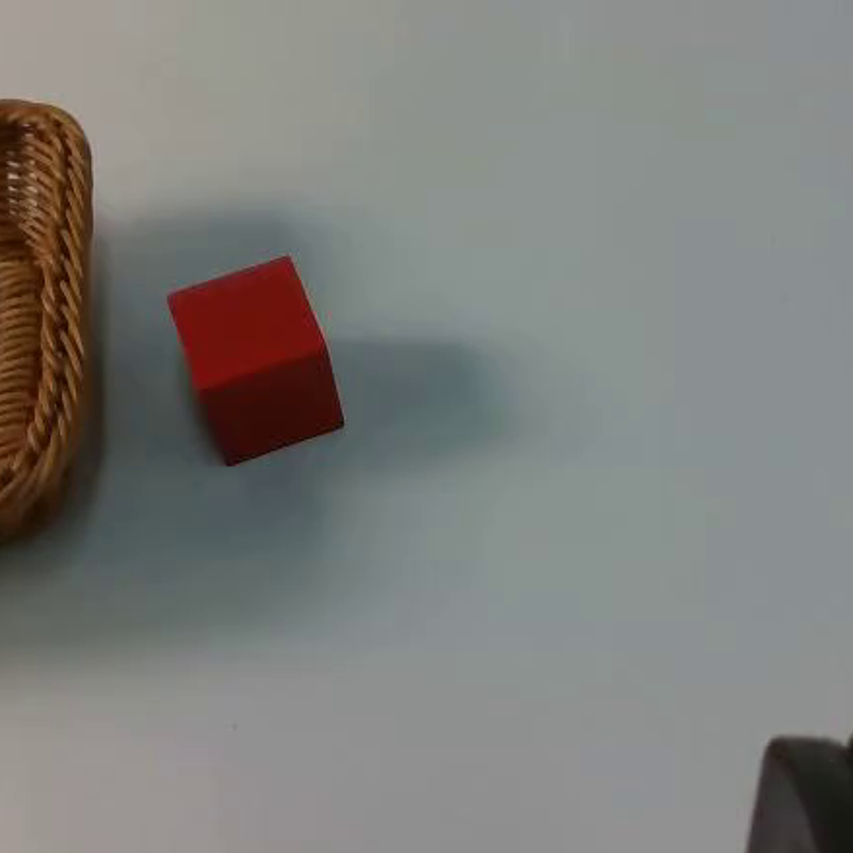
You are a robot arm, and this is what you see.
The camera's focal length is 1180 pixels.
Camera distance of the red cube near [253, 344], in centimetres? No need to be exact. About 42 cm from the camera.
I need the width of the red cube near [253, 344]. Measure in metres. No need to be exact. I'd say 0.05 m.
